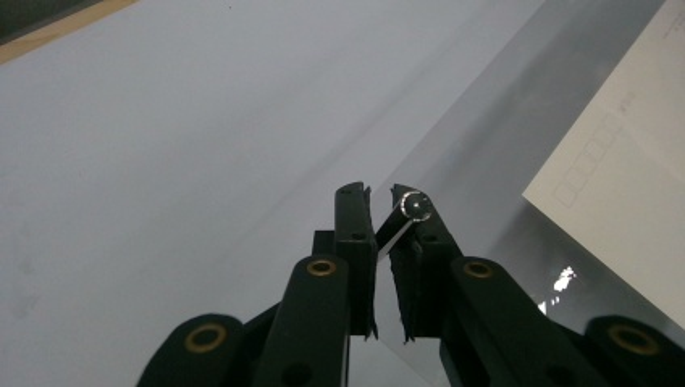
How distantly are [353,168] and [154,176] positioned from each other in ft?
0.402

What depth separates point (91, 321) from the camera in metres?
0.176

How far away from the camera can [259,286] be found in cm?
18.5

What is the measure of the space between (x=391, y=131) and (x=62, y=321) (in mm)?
212

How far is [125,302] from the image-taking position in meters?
0.180

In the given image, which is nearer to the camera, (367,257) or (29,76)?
(367,257)

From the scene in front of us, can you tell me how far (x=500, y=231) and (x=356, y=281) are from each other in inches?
5.95

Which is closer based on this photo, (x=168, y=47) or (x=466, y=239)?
(x=466, y=239)

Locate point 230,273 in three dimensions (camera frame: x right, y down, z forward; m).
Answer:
(-0.060, 0.043, 0.188)

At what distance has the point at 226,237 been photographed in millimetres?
197

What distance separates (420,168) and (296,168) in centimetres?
7.8

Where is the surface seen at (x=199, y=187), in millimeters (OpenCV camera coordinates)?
(-86, -3, 211)

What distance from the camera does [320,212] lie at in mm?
205

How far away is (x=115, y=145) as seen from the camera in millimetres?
224

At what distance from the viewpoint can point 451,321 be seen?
0.071 meters

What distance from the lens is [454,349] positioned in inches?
2.71

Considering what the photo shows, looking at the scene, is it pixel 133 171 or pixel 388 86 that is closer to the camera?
pixel 133 171

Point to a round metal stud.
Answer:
[416,203]
